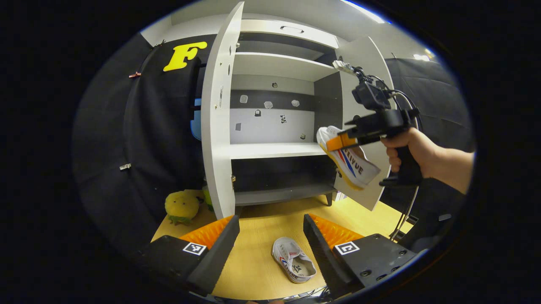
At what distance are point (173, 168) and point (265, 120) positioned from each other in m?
0.663

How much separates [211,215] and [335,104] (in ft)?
2.640

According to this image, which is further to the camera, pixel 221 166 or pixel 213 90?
pixel 221 166

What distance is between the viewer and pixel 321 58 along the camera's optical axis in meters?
0.556

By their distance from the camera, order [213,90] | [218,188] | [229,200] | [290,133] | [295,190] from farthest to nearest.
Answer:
[290,133]
[295,190]
[229,200]
[218,188]
[213,90]

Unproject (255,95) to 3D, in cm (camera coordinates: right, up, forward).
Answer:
(-8.2, 35.1, 66.8)

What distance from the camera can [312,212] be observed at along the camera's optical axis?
0.547m

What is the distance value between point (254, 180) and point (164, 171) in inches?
24.14

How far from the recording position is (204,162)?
0.582 ft

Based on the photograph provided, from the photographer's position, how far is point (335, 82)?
0.506 meters

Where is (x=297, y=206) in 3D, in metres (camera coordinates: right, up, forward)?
(0.131, -0.297, 0.598)

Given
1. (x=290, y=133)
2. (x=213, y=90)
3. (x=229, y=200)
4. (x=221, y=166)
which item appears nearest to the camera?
(x=213, y=90)

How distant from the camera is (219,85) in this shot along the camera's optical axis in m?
0.208

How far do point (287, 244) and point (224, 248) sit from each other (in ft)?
1.186

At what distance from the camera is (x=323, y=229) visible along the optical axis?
0.340 feet

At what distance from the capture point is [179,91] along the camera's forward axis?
596mm

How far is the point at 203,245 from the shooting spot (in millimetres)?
76

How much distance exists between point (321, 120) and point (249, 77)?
1.588ft

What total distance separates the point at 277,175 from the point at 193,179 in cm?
52.8

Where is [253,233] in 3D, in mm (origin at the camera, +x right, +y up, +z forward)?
(-61, -342, 416)

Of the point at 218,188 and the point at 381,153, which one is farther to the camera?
the point at 381,153

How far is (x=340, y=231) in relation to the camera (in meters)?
0.092
